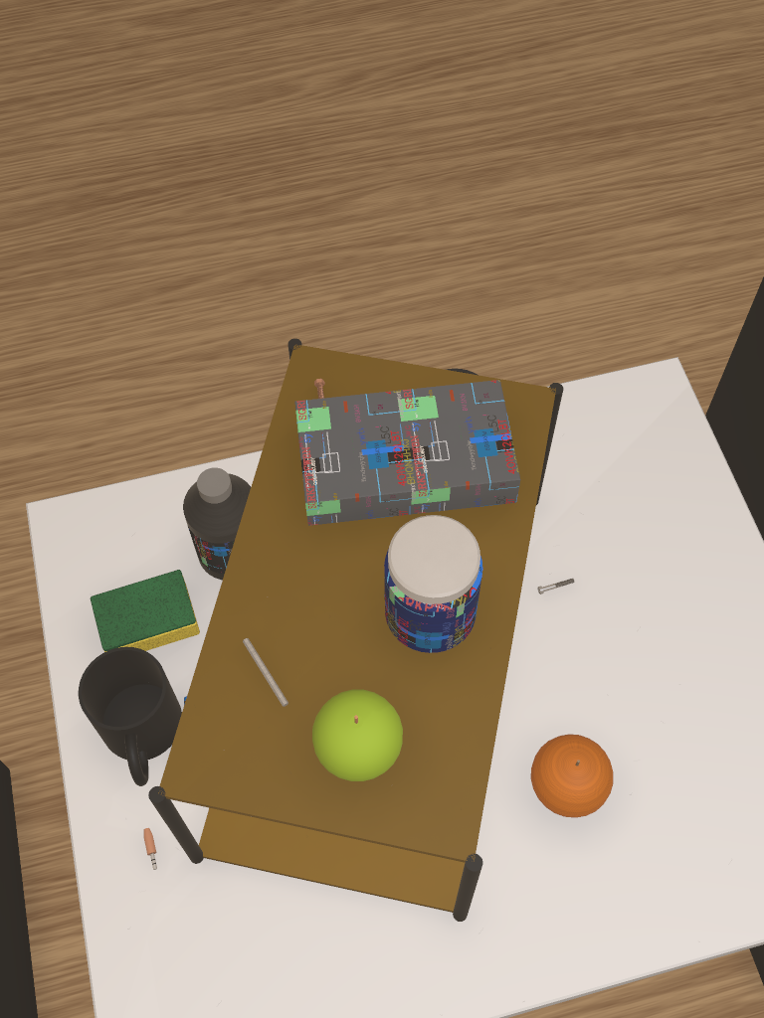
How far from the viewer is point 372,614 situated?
93.7 centimetres

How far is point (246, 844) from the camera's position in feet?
3.432

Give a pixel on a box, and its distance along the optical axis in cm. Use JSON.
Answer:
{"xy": [406, 452], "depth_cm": 96.3}

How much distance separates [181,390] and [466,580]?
1.483 metres

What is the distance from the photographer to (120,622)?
1119 mm

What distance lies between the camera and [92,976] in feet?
3.285

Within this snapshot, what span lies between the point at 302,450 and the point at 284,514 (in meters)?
0.057

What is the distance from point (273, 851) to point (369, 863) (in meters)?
0.085

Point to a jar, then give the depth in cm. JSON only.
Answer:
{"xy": [432, 584], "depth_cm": 83.5}

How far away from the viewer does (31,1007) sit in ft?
5.537

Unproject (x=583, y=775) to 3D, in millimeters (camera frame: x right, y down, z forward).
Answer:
(171, 227, 1014)

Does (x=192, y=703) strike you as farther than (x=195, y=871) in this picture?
No

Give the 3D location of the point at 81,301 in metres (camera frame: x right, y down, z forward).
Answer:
(-0.587, -0.405, 2.330)

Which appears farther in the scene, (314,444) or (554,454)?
(554,454)

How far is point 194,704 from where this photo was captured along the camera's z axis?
90.3 centimetres

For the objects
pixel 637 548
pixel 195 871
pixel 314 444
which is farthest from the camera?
pixel 637 548

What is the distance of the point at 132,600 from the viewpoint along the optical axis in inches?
44.48

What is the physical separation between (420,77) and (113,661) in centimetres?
192.7

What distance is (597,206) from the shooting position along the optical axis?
2437 mm
